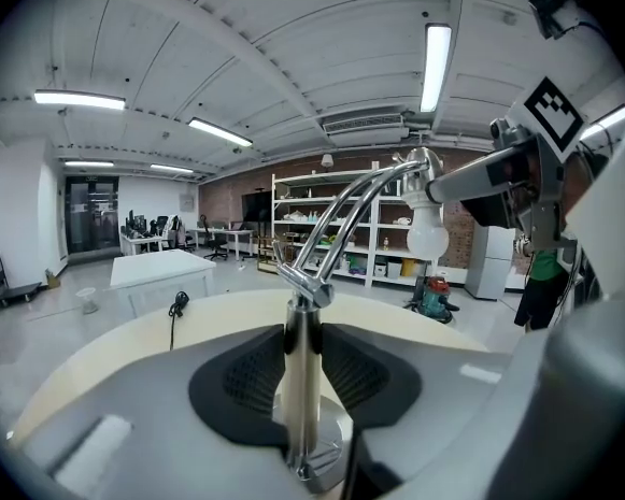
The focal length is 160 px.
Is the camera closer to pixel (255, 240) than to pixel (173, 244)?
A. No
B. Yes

A.

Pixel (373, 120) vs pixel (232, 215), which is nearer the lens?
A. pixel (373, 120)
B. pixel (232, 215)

A.

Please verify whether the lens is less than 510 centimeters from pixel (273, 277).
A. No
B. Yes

B.

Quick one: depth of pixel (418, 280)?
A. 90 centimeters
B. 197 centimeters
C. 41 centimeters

B.

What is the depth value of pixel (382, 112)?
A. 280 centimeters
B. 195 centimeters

B.

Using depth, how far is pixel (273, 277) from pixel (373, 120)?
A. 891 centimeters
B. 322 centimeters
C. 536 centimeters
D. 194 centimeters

B.

